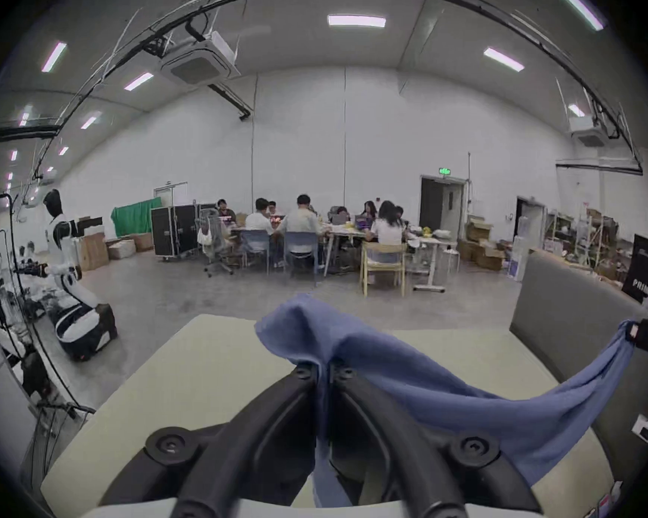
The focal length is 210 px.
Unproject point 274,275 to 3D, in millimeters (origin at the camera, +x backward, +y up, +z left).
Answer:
(-3457, -276, 816)

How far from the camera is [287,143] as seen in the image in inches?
204.05

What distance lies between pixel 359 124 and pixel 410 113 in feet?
4.92

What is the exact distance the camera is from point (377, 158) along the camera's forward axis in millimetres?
5110

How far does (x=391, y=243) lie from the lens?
8.275 feet

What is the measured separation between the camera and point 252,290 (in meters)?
2.83

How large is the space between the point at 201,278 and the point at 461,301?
409.4 centimetres

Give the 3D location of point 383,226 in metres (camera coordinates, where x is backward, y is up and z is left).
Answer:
(-2.526, 0.407, -0.730)

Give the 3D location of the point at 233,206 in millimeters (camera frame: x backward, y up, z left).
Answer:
(-5725, 1546, 2625)

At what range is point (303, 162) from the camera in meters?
5.29

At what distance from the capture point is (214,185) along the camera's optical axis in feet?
18.38

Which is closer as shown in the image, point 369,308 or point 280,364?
point 280,364

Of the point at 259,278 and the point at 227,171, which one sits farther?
the point at 227,171

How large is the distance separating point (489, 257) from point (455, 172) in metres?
2.58

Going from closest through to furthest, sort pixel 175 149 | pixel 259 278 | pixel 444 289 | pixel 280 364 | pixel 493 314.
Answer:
pixel 280 364 < pixel 493 314 < pixel 444 289 < pixel 259 278 < pixel 175 149

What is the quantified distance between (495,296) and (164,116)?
1035.0 cm

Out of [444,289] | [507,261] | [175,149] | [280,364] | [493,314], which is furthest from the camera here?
[175,149]

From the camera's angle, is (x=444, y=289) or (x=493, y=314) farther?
(x=444, y=289)

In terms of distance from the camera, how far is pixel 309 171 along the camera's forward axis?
5.35 meters

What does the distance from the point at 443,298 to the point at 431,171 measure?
404.3 centimetres

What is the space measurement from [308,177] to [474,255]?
4805 millimetres

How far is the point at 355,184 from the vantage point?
17.508ft

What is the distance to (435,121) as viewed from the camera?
464.3 cm
